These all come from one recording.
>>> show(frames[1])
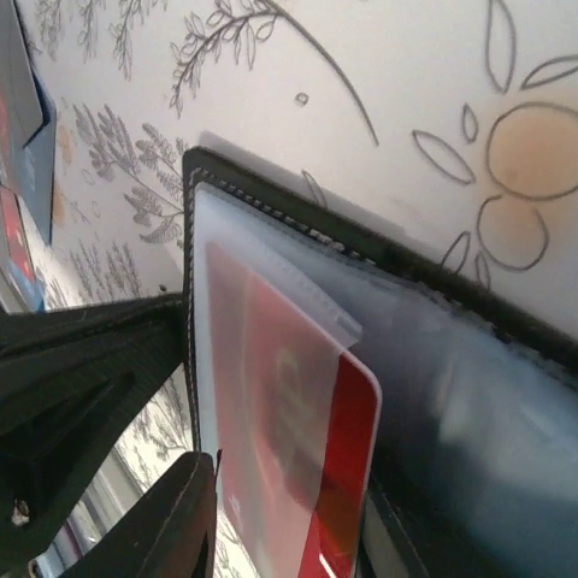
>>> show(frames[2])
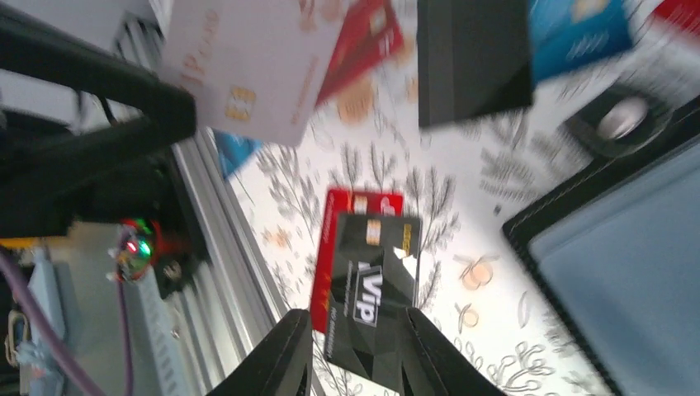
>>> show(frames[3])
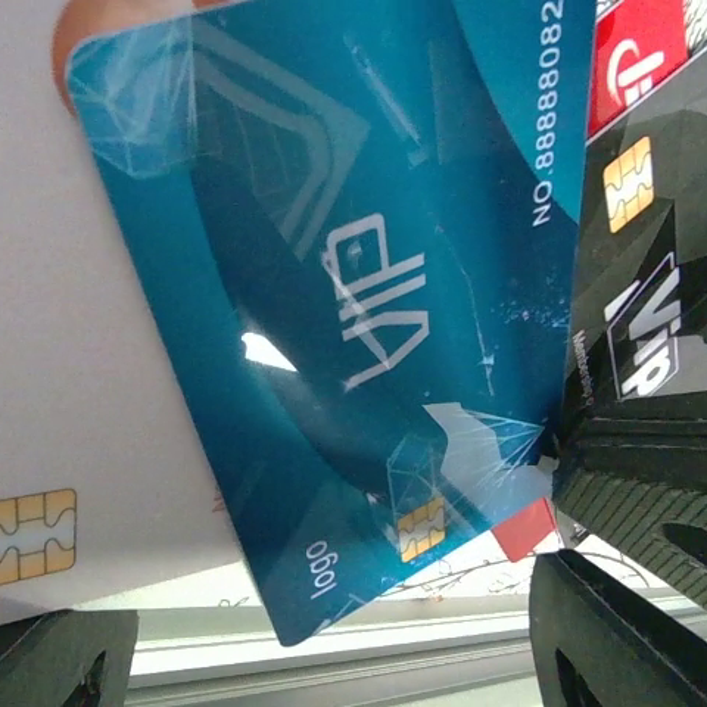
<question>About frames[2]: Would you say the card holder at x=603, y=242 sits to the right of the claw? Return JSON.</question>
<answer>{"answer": true}</answer>
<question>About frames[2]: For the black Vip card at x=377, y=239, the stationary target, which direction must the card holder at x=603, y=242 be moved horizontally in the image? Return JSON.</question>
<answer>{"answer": "left"}</answer>
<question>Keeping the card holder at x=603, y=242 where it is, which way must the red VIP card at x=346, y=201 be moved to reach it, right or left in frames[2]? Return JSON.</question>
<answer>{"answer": "right"}</answer>
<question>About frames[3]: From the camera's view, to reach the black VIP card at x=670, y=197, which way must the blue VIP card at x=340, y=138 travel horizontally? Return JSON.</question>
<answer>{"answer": "right"}</answer>
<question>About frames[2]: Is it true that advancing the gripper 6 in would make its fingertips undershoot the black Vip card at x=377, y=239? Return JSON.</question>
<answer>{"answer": false}</answer>
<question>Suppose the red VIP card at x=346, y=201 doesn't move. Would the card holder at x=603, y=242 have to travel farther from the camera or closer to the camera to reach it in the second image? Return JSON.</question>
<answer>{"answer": "farther"}</answer>
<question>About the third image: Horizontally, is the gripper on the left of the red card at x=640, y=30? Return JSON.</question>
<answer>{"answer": true}</answer>
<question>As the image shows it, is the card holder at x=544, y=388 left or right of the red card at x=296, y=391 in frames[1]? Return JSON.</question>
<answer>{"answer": "right"}</answer>
